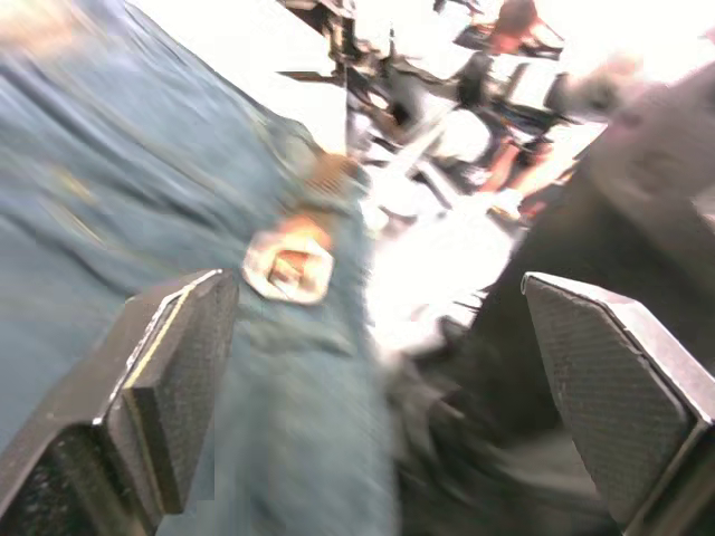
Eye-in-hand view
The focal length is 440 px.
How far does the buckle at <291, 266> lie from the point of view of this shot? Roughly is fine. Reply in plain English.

The distance from the camera to the buckle at <291, 266> is 333 millimetres.

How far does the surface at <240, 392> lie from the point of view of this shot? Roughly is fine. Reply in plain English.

The distance from the camera to the surface at <240, 392> is 237 millimetres.

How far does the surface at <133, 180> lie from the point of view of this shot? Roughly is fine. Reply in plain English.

The distance from the camera to the surface at <133, 180> is 279 millimetres.

